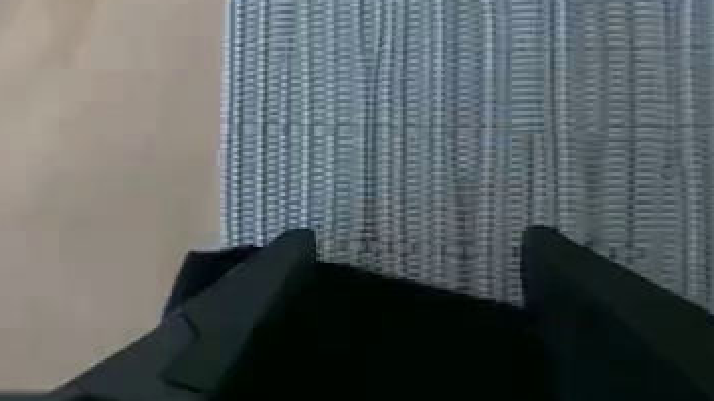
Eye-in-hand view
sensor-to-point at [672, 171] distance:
10.8 centimetres.
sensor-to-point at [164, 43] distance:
11.8 centimetres.
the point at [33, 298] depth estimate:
12.4 centimetres.
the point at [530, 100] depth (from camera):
11.0 centimetres.
